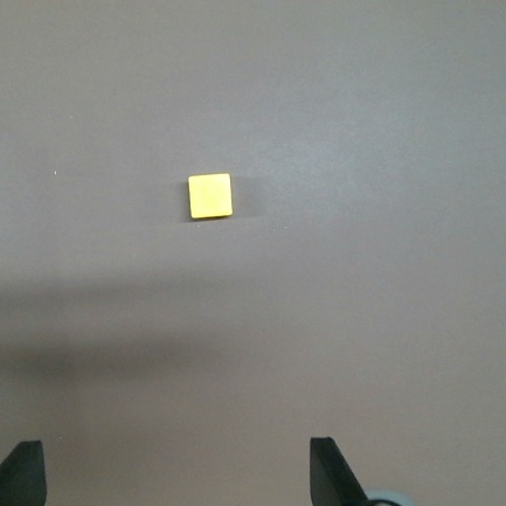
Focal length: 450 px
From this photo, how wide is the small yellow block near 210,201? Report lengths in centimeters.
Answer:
4.8 centimeters
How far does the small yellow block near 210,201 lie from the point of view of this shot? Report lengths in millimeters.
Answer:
553 millimeters
